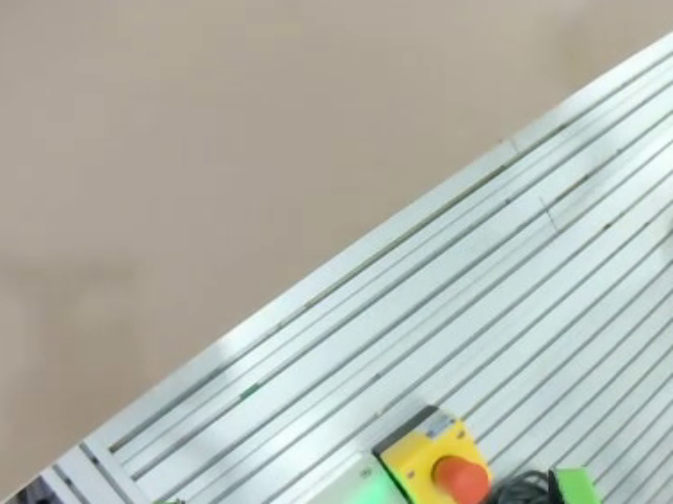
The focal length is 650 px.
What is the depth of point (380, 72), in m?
0.411
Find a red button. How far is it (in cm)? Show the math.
Pixel: (456, 476)
Opposite edges: (440, 459), (485, 497)
Span in the image = √((485 - 440)² + (497 - 459)²) = 59 px
True span ≈ 5.0 cm
Distance = focal length · true span / span in the image = 650 · 5.0 / 59 = 55.1 cm
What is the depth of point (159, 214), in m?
0.367
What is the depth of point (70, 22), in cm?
33.2
